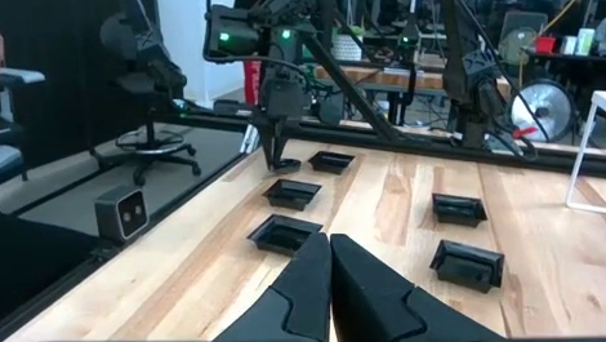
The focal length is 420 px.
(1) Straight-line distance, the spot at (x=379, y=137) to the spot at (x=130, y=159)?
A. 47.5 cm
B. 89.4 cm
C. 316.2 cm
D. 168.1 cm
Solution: C
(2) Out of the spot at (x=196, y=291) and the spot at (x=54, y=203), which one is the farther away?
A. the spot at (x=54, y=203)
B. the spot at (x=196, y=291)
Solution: A
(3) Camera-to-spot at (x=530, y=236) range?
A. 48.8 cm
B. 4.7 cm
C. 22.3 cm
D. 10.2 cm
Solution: A
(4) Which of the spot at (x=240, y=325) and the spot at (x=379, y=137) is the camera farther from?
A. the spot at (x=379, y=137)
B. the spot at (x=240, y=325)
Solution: A
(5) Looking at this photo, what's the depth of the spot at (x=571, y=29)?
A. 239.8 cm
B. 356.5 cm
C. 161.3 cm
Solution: B
